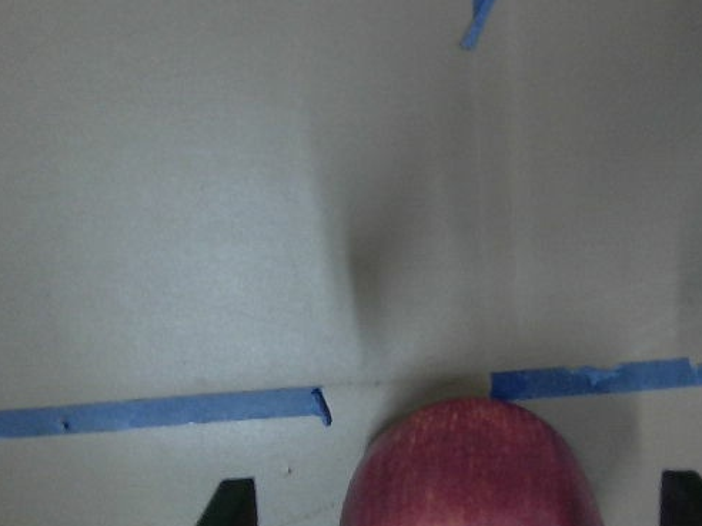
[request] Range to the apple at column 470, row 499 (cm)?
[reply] 15.1cm
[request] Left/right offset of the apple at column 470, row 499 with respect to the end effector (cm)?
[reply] 0.3cm to the right
